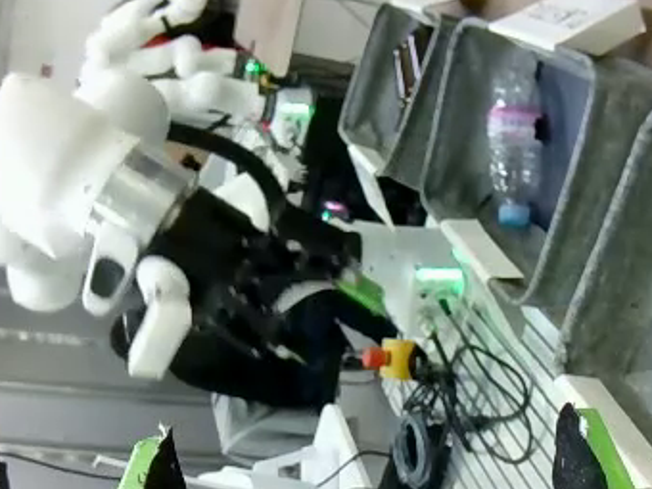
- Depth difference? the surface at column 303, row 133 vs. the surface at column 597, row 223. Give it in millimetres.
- 1398 mm.
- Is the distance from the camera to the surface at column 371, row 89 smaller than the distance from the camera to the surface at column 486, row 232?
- No.
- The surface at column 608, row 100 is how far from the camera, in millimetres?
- 480 mm.
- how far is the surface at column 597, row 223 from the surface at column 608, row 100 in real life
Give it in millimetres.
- 99 mm.
